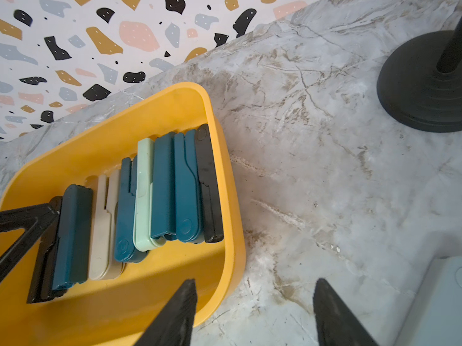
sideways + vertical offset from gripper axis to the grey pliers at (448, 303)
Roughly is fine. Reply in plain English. The in-plane displacement from the gripper axis to the grey pliers at (448, 303) amounts to 0.14m to the right and 0.06m down.
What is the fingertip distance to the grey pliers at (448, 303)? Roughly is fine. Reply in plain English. The gap between the jaw tips and the grey pliers at (448, 303) is about 0.15m.
